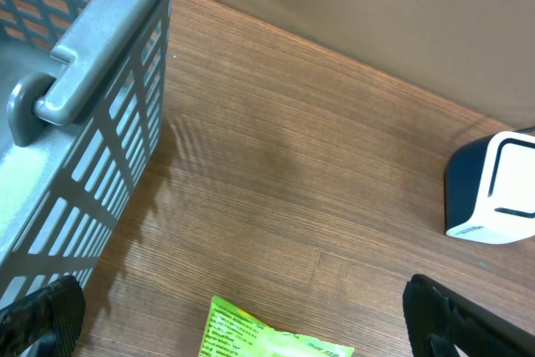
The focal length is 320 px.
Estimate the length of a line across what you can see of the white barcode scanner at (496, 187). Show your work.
Actual size ≈ 13.9 cm
Endpoints: (487, 242), (507, 132)
Size in pixels = √((507 - 487)² + (242 - 132)²) = 112 px
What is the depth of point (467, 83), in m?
0.443
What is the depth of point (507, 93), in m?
0.435
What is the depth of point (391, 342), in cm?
36.2
